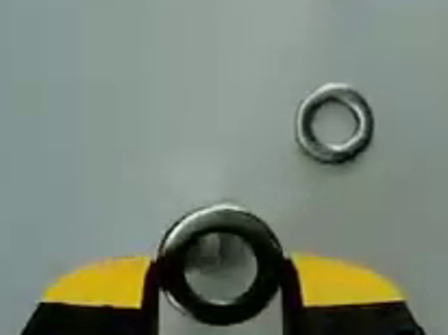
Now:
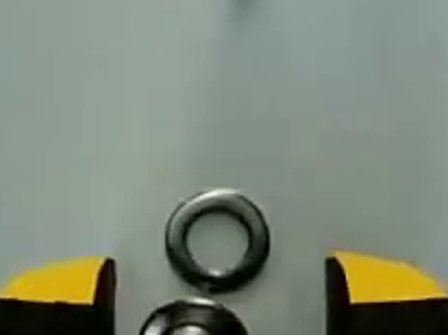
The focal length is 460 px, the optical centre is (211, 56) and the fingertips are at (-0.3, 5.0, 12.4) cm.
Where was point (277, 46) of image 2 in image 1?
[369, 3]
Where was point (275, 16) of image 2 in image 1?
out of view
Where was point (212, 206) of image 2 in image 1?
[331, 97]
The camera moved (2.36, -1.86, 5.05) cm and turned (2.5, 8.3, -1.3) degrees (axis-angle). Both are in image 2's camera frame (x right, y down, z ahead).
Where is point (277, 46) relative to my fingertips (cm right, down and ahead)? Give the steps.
In image 1: (369, 3)
Lens distortion: too large to triangulate
Estimated depth: about 17.4 cm
Right of the camera = (x - centre x) * depth / focal length = (277 - 211) * 17.4 / 460 = 2.5 cm
Down from the camera = (y - centre y) * depth / focal length = (46 - 56) * 17.4 / 460 = -0.4 cm
Offset = (right, down, depth) - fingertips = (2.5, -0.4, 17.4) - (-0.3, 5.0, 12.4) = (2.8, -5.4, 5.0) cm
Between the fingers? no
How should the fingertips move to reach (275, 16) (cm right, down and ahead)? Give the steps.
In image 1: out of view, so can't triangulate
Estimated depth: about 17.8 cm
Right of the camera = (x - centre x) * depth / focal length = (275 - 211) * 17.8 / 460 = 2.5 cm
Down from the camera = (y - centre y) * depth / focal length = (16 - 56) * 17.8 / 460 = -1.5 cm
Offset = (right, down, depth) - fingertips = (2.5, -1.5, 17.8) - (-0.3, 5.0, 12.4) = (2.8, -6.5, 5.4) cm
Between the fingers? no
